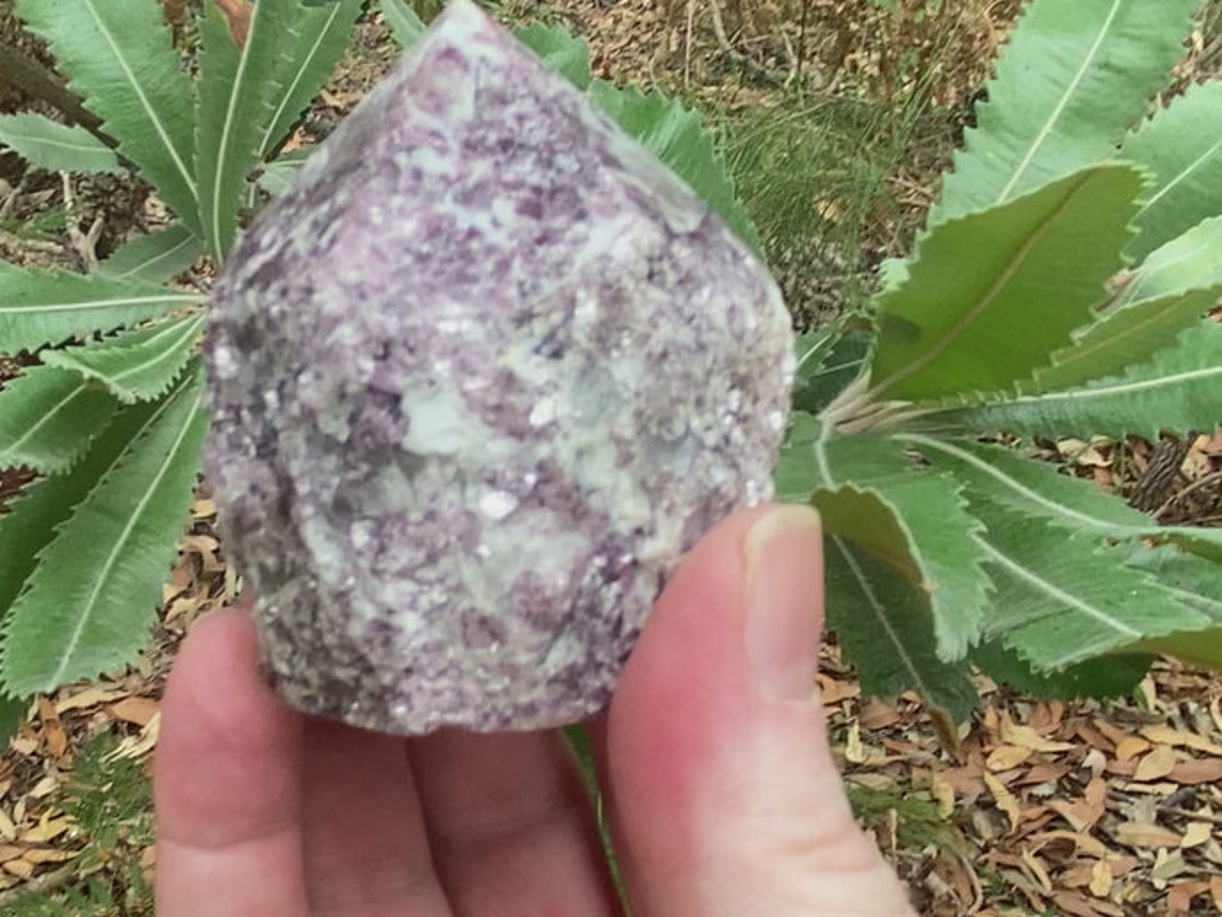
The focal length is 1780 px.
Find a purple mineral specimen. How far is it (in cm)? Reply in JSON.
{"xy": [479, 396], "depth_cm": 18.0}
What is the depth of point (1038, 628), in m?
0.195
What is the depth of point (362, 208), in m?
0.186
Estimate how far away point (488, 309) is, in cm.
18.1
